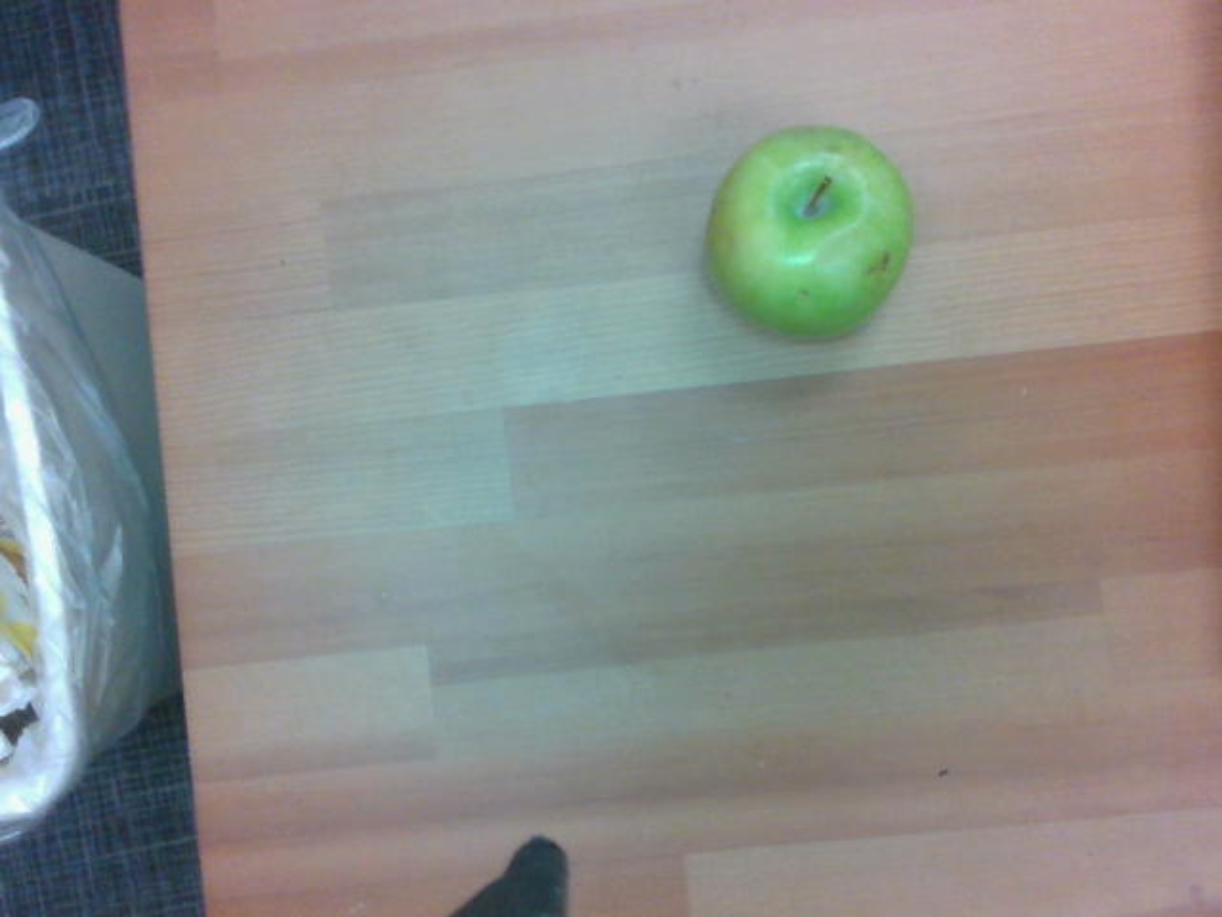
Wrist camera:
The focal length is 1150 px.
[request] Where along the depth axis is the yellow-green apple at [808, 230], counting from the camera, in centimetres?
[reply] 36.9 cm
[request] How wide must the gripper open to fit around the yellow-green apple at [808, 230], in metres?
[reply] 0.065 m
